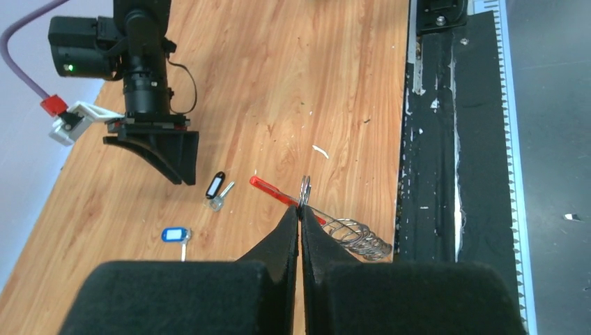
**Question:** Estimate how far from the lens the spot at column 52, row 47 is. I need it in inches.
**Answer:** The spot at column 52, row 47 sits about 13.6 inches away.

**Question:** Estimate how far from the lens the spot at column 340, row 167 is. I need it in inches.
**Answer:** The spot at column 340, row 167 sits about 16.5 inches away.

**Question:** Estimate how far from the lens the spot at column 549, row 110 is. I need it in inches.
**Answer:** The spot at column 549, row 110 sits about 13.7 inches away.

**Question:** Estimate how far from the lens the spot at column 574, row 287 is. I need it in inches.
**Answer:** The spot at column 574, row 287 sits about 11.1 inches away.

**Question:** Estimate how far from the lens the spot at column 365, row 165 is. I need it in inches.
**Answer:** The spot at column 365, row 165 sits about 16.0 inches away.

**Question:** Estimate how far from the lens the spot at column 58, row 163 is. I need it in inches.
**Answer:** The spot at column 58, row 163 sits about 26.5 inches away.

